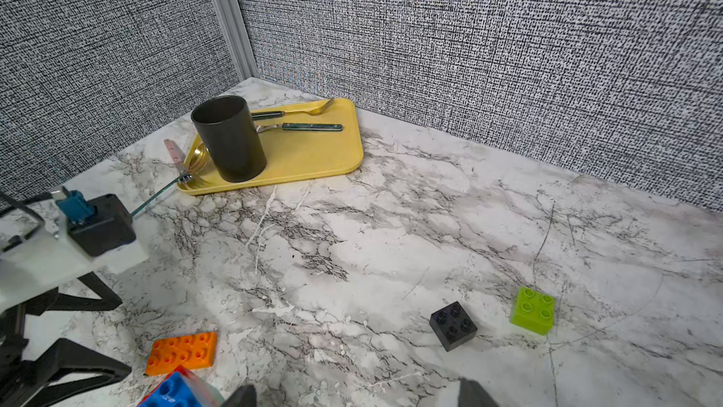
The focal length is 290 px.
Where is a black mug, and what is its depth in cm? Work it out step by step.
Location: (221, 134)
Edge pixels: (208, 149), (255, 127)
Size in pixels = √((255 − 208)² + (149 − 127)²) = 52 px
Real size ≈ 7.5 cm
Distance from the camera = focal length × real size ÷ size in pixels = 290 × 7.5 ÷ 52 = 41.8 cm
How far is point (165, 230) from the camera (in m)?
0.431
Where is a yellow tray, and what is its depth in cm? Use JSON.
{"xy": [302, 154], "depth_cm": 51.1}
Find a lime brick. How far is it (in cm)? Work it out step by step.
Location: (532, 313)
Edge pixels: (527, 329), (541, 292)
Size in pixels = √((541 − 527)² + (329 − 292)²) = 40 px
Real size ≈ 3.7 cm
Distance from the camera = focal length × real size ÷ size in pixels = 290 × 3.7 ÷ 40 = 26.8 cm
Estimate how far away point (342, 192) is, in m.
0.447
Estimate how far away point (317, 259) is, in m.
0.373
